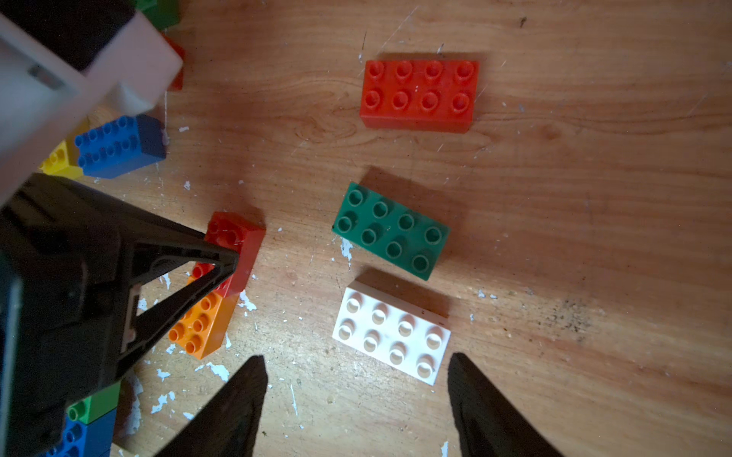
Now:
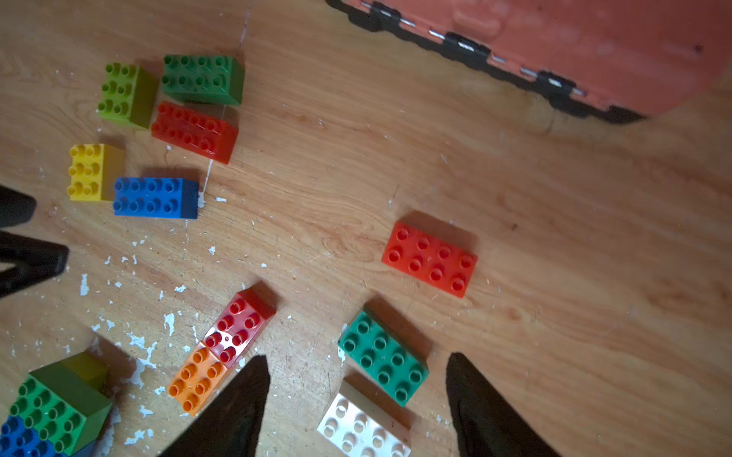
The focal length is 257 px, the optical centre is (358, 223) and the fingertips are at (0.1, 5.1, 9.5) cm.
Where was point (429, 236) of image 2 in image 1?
[410, 60]
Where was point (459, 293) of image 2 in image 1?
[464, 113]
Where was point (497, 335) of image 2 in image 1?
[534, 166]
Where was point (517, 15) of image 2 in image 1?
out of view
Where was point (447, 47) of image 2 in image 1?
out of view
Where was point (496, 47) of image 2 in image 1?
out of view
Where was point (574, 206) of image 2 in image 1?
out of view
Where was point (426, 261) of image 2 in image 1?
[413, 92]
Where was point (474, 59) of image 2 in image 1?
out of view
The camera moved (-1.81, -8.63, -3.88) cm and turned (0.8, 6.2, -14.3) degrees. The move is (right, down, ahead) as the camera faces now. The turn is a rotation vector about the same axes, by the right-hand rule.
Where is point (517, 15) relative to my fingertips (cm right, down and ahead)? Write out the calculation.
In image 1: out of view, so can't triangulate
Estimated depth ≈ 15.2 cm
Right of the camera ≈ 9.5 cm
Down from the camera ≈ -11.5 cm
From the fingertips = (right, down, depth) - fingertips = (9.5, -11.5, 15.2) - (0.1, 5.1, 9.5) = (9.4, -16.6, 5.7) cm
Between the fingers? no
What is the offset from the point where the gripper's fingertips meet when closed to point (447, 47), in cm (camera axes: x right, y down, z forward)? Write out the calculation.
In image 1: out of view, so can't triangulate
Estimated depth ≈ 18.7 cm
Right of the camera ≈ 6.5 cm
Down from the camera ≈ -12.0 cm
From the fingertips = (right, down, depth) - fingertips = (6.5, -12.0, 18.7) - (0.1, 5.1, 9.5) = (6.4, -17.1, 9.2) cm
Between the fingers? no
